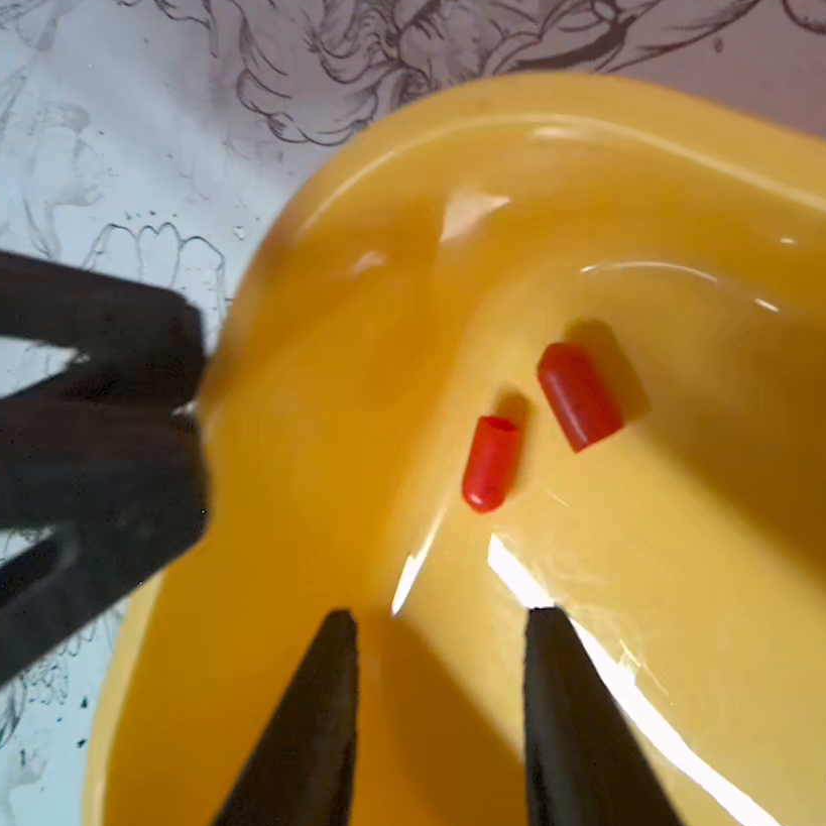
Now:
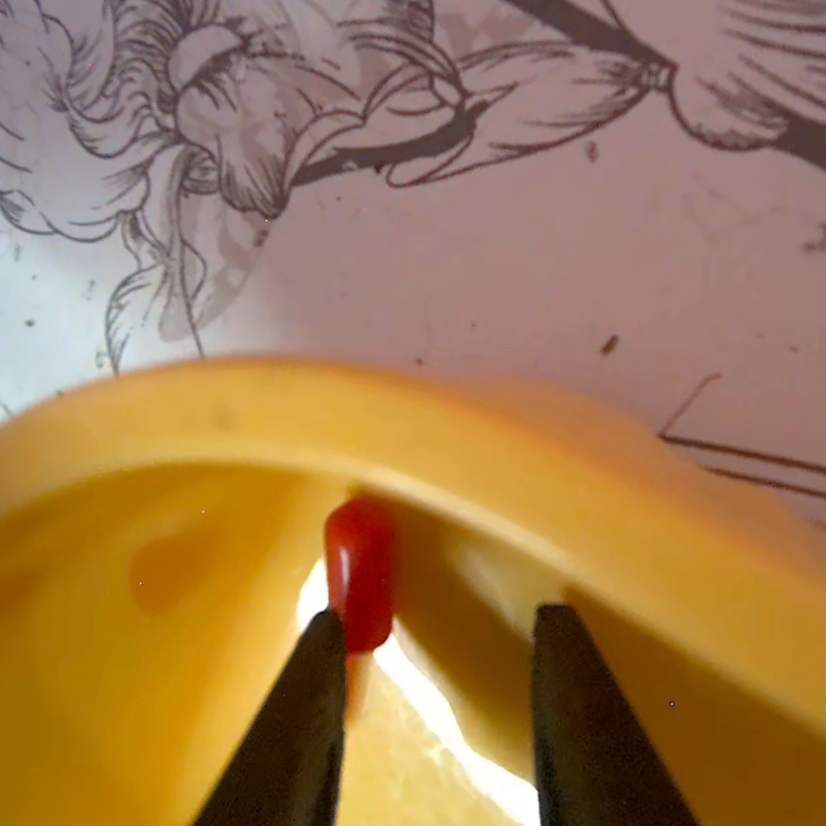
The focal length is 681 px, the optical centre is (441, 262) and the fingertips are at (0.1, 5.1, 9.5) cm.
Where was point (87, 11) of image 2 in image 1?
out of view
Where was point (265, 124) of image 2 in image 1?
[465, 47]
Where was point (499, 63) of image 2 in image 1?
out of view
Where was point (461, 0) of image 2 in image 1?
out of view
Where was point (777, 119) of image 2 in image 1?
out of view
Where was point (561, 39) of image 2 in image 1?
out of view
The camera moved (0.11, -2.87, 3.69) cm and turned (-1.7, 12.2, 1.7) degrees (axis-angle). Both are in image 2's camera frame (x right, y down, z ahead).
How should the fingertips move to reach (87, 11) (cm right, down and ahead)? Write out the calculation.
Same point in image 1: out of view, so can't triangulate
Depth by eye: about 13.0 cm
Right of the camera: about -6.8 cm
Down from the camera: about -4.5 cm
From the fingertips = (right, down, depth) - fingertips = (-6.8, -4.5, 13.0) - (0.1, 5.1, 9.5) = (-6.9, -9.6, 3.5) cm
Between the fingers? no
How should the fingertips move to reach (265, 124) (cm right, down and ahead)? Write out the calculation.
Same point in image 1: (465, 47)
Lens distortion: small, but non-square pixels can throw off triangulation
Depth by eye: about 11.8 cm
Right of the camera: about -3.1 cm
Down from the camera: about -2.2 cm
From the fingertips = (right, down, depth) - fingertips = (-3.1, -2.2, 11.8) - (0.1, 5.1, 9.5) = (-3.2, -7.3, 2.3) cm
Between the fingers? no
